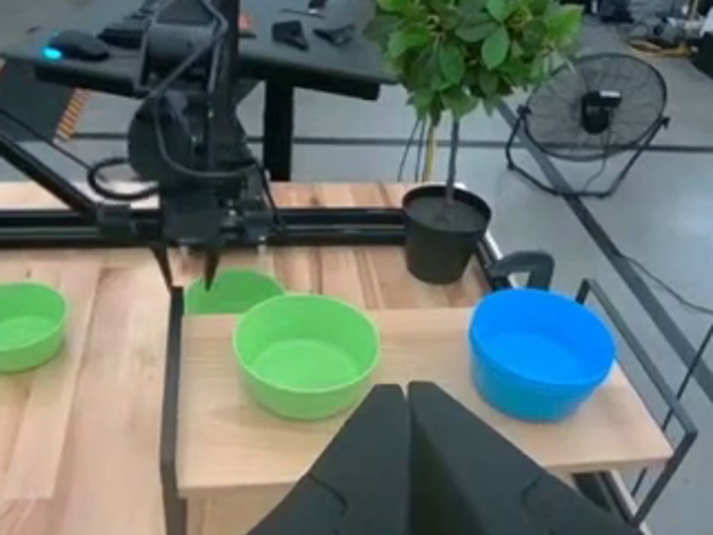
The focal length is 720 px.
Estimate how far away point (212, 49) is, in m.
0.675
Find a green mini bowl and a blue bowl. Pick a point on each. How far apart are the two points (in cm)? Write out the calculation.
Green mini bowl: at (243, 287), depth ≈ 88.5 cm
Blue bowl: at (545, 345), depth ≈ 62.8 cm
Difference in the image plane ≈ 30.1 cm
Depth difference = 88.5 - 62.8 = 25.7 cm
Distance = √(difference in the image plane² + depth difference²) = √(30.1² + 25.7²) = 39.6 cm
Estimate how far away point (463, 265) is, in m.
0.967
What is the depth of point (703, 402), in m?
2.027
